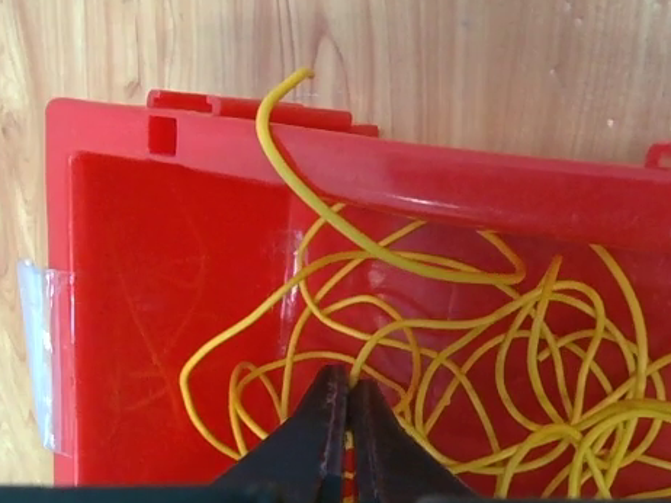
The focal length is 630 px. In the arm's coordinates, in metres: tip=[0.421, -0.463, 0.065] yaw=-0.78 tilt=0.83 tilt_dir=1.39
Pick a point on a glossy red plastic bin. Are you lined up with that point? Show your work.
Glossy red plastic bin: at (539, 192)
Going straight down, the gripper lands at: (410, 355)
Error right in the image: about 0.053 m
Error up in the image: about 0.048 m
Image right, in the arm's axes = (cos(yaw), sin(yaw)) = (cos(-0.78), sin(-0.78)) = (0.711, -0.703)
Image up, in the arm's axes = (-sin(yaw), cos(yaw)) = (0.703, 0.711)
Move = error right * image right + error up * image up = 0.053 * (0.711, -0.703) + 0.048 * (0.703, 0.711) = (0.071, -0.003) m
Goal = tip + move = (0.421, -0.463) + (0.071, -0.003) = (0.492, -0.466) m
Length of the move = sqrt(0.071^2 + (-0.003)^2) = 0.071 m
Lined up (within 0.02 m)? 0.071 >= 0.02, so no
